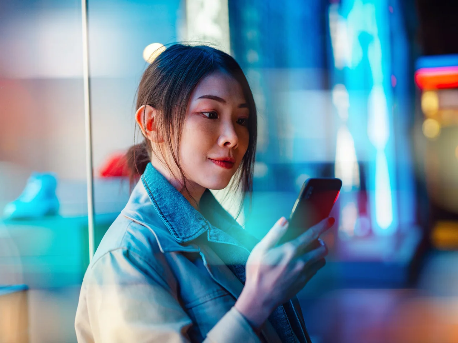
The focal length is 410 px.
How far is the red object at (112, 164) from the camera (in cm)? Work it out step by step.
Endpoints: (99, 170), (128, 170)
True size ≈ 7.7 cm
Apparent size = 128 − 99 = 29 px
Distance = focal length × true size ÷ apparent size = 410 × 7.7 ÷ 29 = 108.9 cm
